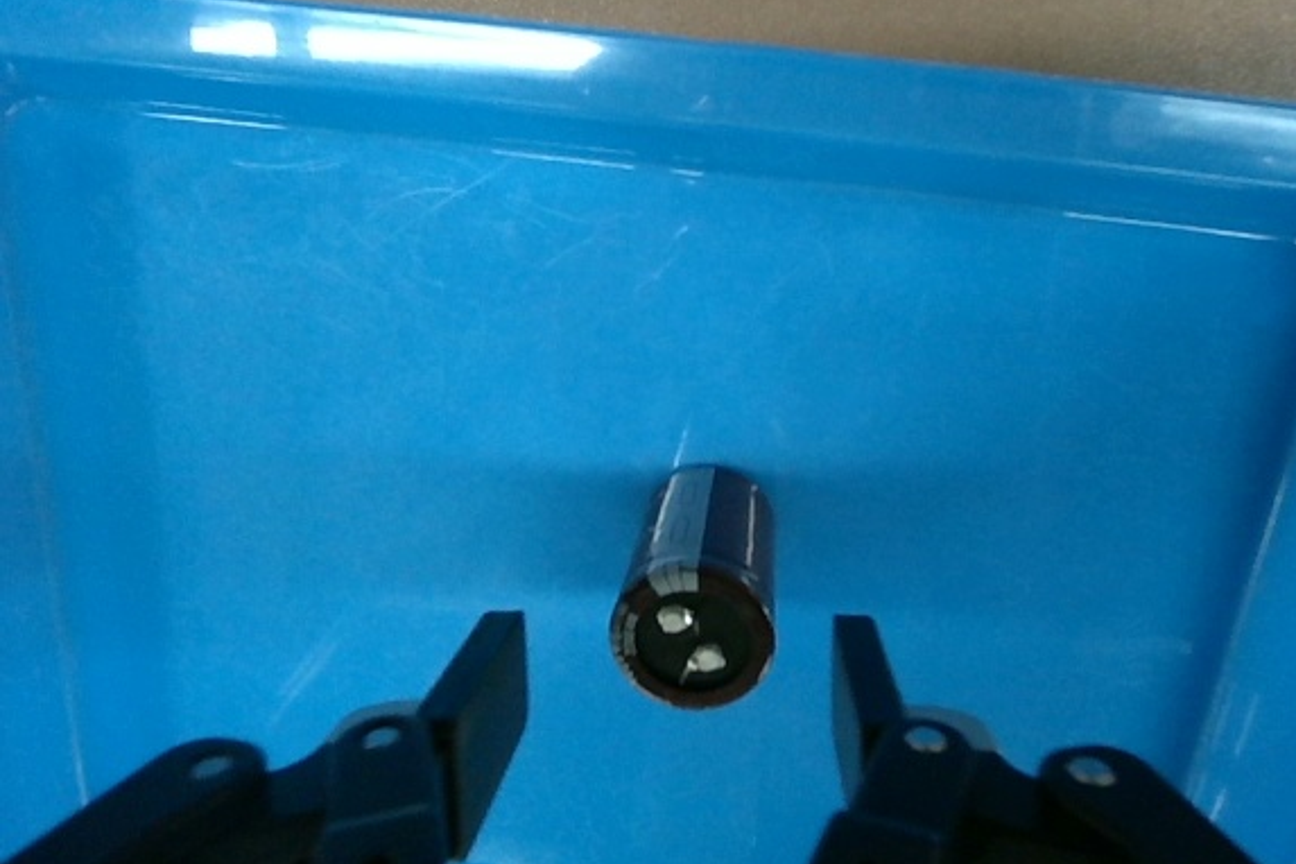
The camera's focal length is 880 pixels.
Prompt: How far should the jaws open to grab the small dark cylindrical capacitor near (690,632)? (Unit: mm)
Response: approximately 26 mm

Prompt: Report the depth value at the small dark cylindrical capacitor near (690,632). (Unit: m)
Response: approximately 0.154 m

